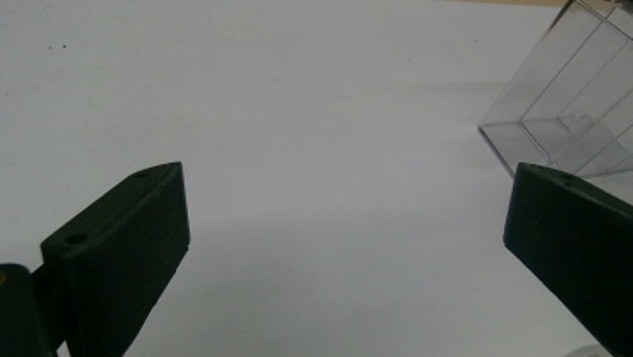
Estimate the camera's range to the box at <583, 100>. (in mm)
199 millimeters
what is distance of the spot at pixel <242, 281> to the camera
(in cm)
16.9 centimeters
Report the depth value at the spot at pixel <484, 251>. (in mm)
205 millimeters
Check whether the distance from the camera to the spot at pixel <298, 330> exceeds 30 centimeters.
no
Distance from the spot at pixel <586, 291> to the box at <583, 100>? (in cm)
16.4 centimeters
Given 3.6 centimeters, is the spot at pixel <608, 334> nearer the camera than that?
no
